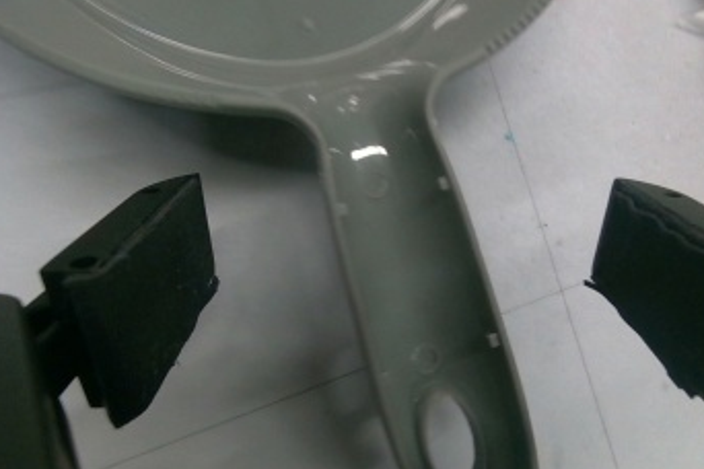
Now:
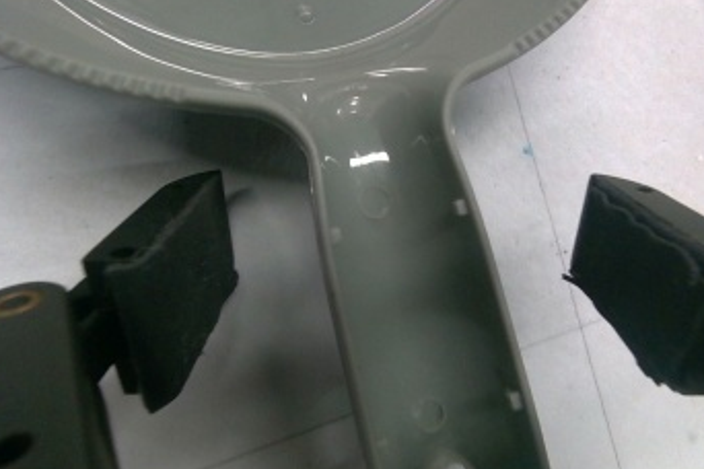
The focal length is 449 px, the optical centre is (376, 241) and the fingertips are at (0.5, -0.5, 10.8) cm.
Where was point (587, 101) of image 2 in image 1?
[562, 91]
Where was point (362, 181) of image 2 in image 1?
[362, 167]
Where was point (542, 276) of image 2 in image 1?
[525, 247]
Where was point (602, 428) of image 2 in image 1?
[583, 378]
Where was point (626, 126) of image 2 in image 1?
[598, 112]
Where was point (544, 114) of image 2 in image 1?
[523, 104]
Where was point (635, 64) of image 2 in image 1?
[604, 56]
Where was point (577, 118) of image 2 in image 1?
[553, 106]
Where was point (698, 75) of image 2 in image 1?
[663, 62]
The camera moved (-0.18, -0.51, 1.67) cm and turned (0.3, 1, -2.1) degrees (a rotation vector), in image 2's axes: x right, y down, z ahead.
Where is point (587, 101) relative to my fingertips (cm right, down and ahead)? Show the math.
Match in image 1: (562, 91)
Lens distortion: small
Corrected for the turn = (562, 91) rotated by (-0.3, -1, 2.1) degrees = (558, 101)
Shift in x = 558 - 587 = -29 px
Pixels from centre = 558 - 376 = 182 px
Depth = (focal length * move right - pixels from centre * move ahead) / shift = (449 * (-0.18) - 182 * 1.67) / (-29) = (-80.82 - 303.94) / (-29) = -384.76 / (-29) = 13.3 cm
Right of the camera = (x - centre x) * depth / focal length = (587 - 376) * 13.3 / 449 = 6.3 cm
Down from the camera = (y - centre y) * depth / focal length = (101 - 241) * 13.3 / 449 = -4.1 cm
From the fingertips = (right, down, depth) - fingertips = (6.3, -4.1, 13.3) - (0.5, -0.5, 10.8) = (5.8, -3.6, 2.5) cm
Would the fingertips close on that exact spot? no
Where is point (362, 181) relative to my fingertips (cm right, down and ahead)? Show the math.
Match in image 1: (362, 167)
Lens distortion: small
Corrected for the turn = (362, 167) rotated by (-0.3, -1, 2.1) degrees = (357, 169)
Shift in y = 169 - 181 = -12 px
Pixels from centre = 169 - 241 = -72 px
Depth = (focal length * move down - pixels from centre * move ahead) / shift = (449 * (-0.51) - (-72) * 1.67) / (-12) = (-228.99 - (-120.24)) / (-12) = -108.75 / (-12) = 9.1 cm
Right of the camera = (x - centre x) * depth / focal length = (362 - 376) * 9.1 / 449 = -0.3 cm
Down from the camera = (y - centre y) * depth / focal length = (181 - 241) * 9.1 / 449 = -1.2 cm
From the fingertips = (right, down, depth) - fingertips = (-0.3, -1.2, 9.1) - (0.5, -0.5, 10.8) = (-0.8, -0.7, -1.7) cm
Would the fingertips close on that exact spot? maybe
